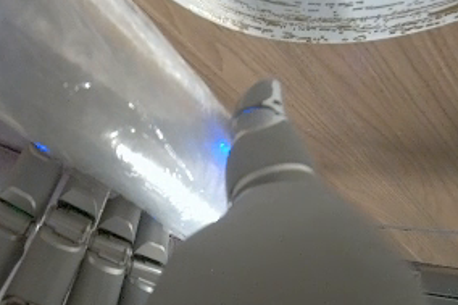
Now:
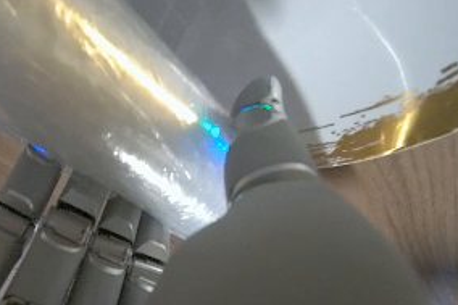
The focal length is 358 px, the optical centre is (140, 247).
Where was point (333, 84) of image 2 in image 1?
out of view
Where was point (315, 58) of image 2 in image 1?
out of view
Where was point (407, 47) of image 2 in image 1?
out of view
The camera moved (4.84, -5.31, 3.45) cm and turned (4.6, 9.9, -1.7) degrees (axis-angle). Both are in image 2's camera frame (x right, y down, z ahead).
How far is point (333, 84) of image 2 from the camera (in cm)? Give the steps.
Same point in image 1: out of view, so can't triangulate
Depth ≈ 15.3 cm
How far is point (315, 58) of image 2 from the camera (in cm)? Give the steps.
Same point in image 1: out of view, so can't triangulate
Depth ≈ 14.4 cm
